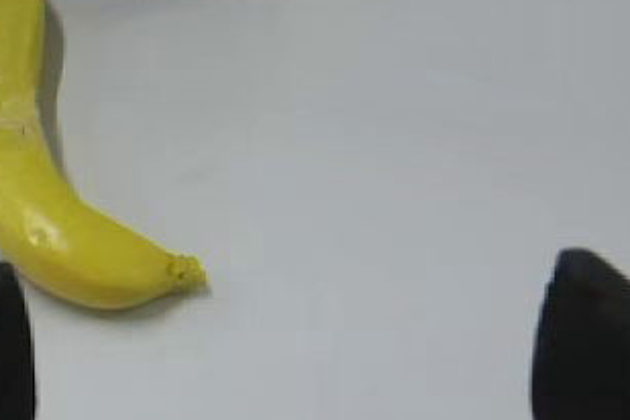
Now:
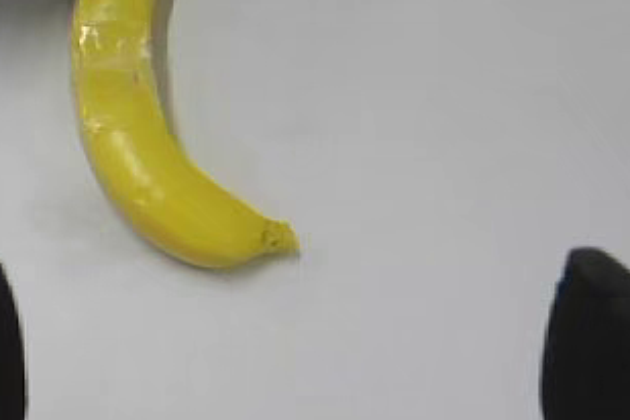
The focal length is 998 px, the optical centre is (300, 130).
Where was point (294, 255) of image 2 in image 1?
[204, 291]
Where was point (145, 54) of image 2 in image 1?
[32, 112]
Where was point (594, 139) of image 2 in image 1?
[490, 153]
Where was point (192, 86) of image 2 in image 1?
[85, 150]
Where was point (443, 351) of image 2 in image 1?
[371, 365]
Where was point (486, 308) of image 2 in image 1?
[409, 318]
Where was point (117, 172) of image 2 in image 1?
[8, 218]
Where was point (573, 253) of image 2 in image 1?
on the gripper
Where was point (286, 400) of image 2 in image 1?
out of view
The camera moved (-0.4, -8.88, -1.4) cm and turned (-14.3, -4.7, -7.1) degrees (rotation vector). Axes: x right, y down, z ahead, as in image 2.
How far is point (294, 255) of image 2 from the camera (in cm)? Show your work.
Same point in image 1: (204, 291)
Lens distortion: small
With the camera's turn undone = (204, 291) rotated by (14.3, 4.7, 7.1) degrees = (283, 33)
Disparity in y = 33 - 255 = -222 px
Pixels from centre = 33 - 130 = -97 px
Depth = (focal length * move down - pixels from centre * move ahead) / disparity = (998 * (-8.88) - (-97) * (-1.4)) / (-222) = (-8862.24 - 135.8) / (-222) = -8998.04 / (-222) = 40.5 cm
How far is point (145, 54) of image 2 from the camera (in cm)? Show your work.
Same point in image 1: (32, 112)
Lens distortion: small
With the camera's turn undone = (32, 112) rotated by (14.3, 4.7, 7.1) degrees = (129, -170)
Disparity in y = -170 - 54 = -224 px
Pixels from centre = -170 - 130 = -300 px
Depth = (focal length * move down - pixels from centre * move ahead) / disparity = (998 * (-8.88) - (-300) * (-1.4)) / (-224) = (-8862.24 - 420) / (-224) = -9282.24 / (-224) = 41.4 cm
